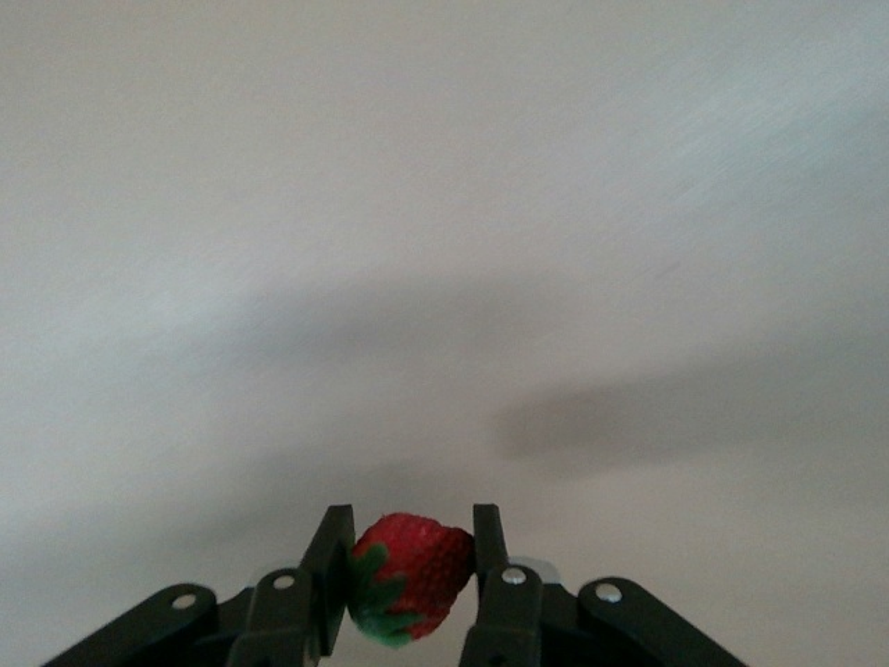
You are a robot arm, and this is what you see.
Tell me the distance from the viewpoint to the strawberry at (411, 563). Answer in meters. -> Roughly 0.135 m.
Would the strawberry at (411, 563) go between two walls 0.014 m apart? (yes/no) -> No.
